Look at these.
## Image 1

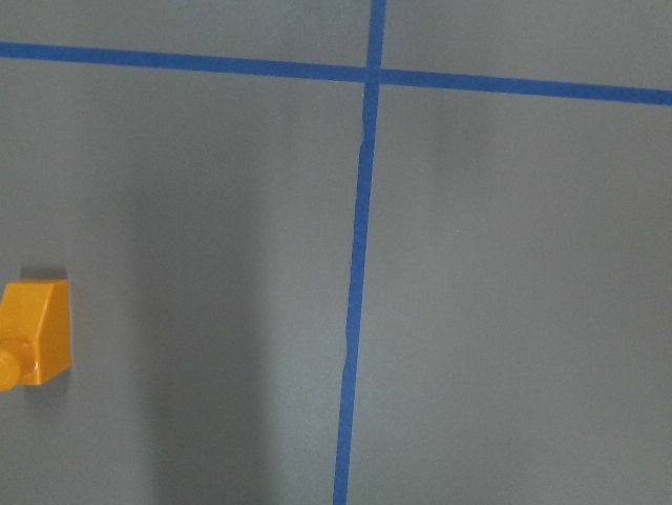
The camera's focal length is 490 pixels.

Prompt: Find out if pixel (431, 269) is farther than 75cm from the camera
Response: No.

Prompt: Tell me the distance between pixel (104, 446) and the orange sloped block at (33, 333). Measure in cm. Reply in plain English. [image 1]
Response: Estimated: 10.3cm.

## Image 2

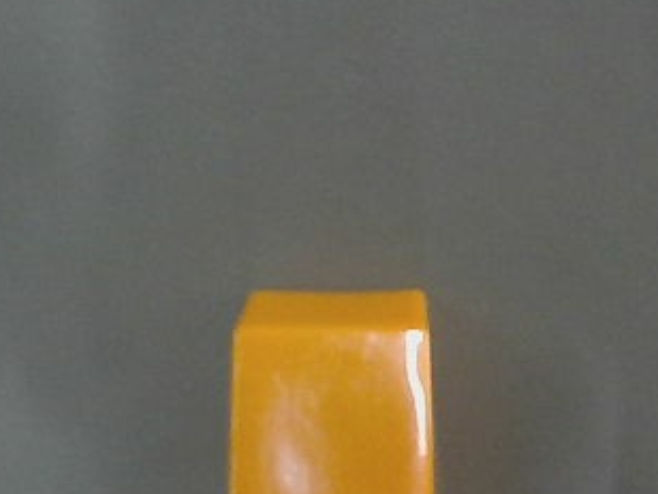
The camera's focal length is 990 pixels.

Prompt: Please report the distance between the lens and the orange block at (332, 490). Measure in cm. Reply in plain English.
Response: Depth: 15.1cm.

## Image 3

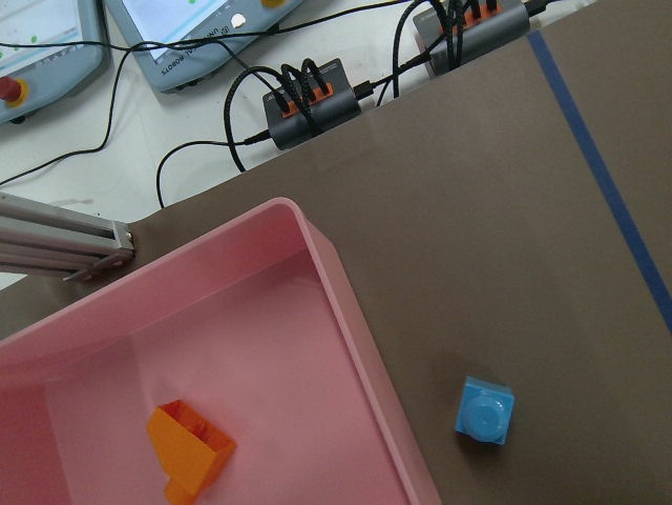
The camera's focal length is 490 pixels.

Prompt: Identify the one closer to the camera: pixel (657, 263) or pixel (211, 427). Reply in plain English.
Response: Pixel (657, 263).

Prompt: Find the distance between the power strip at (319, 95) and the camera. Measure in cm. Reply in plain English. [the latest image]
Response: The power strip at (319, 95) sits about 49.2cm away.

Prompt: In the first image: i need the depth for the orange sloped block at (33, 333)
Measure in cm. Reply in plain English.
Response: 31.0cm or so.

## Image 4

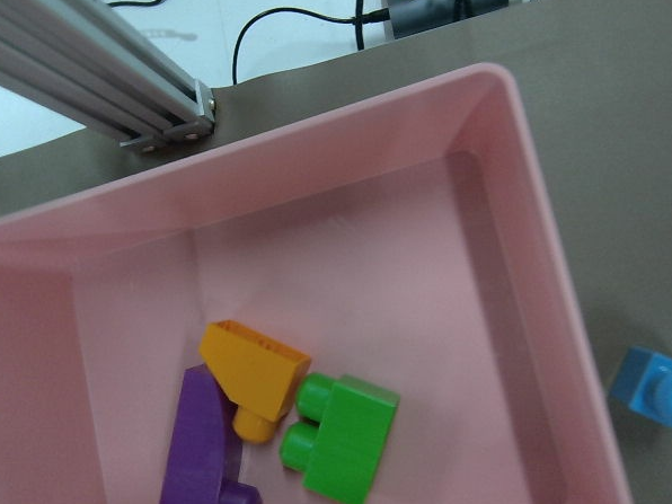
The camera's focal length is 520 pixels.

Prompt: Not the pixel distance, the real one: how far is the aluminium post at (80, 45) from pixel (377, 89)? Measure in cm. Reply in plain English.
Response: Close to 18.2cm.

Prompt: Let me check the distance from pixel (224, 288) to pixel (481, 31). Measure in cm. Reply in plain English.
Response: About 23.9cm apart.

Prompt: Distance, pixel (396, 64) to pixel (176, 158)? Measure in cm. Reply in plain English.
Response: About 16.7cm.

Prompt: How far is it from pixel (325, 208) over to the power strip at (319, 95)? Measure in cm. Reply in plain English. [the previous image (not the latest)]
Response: They're about 15.6cm apart.

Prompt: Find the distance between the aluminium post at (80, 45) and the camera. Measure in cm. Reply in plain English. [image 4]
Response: 23.9cm, roughly.

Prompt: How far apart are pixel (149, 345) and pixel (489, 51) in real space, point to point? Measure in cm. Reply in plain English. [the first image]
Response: 31.2cm or so.

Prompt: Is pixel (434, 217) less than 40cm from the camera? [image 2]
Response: Yes.

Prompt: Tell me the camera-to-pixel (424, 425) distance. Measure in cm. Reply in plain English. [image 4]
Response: 32.3cm or so.

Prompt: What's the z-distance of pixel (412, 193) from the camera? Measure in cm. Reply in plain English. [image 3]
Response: Estimated at 37.9cm.

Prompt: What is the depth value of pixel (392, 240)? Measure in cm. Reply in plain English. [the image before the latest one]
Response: Somewhere near 37.8cm.

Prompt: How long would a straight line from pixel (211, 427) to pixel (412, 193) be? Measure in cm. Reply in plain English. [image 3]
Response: ~24.6cm

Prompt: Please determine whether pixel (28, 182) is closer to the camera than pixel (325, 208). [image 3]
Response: No.

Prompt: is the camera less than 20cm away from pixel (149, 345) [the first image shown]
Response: No.

